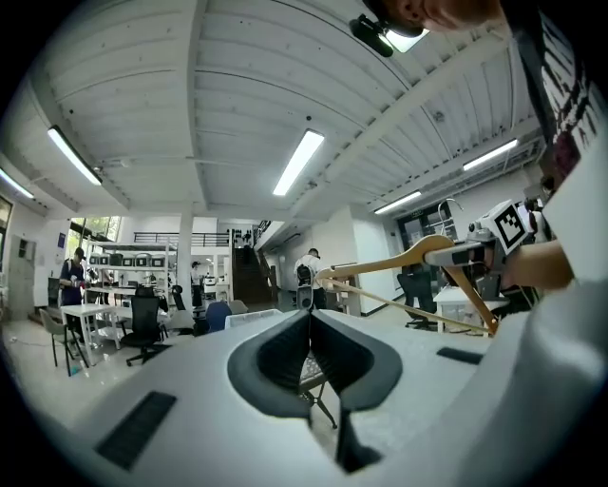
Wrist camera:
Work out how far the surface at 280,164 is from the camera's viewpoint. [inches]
approximately 80.6 inches

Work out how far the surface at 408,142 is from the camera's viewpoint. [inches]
approximately 65.3 inches

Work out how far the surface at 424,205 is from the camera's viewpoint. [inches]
approximately 136.7 inches

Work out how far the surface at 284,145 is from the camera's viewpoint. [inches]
approximately 66.6 inches

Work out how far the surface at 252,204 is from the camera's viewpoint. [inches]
approximately 127.2 inches

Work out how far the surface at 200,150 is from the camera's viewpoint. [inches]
approximately 58.2 inches

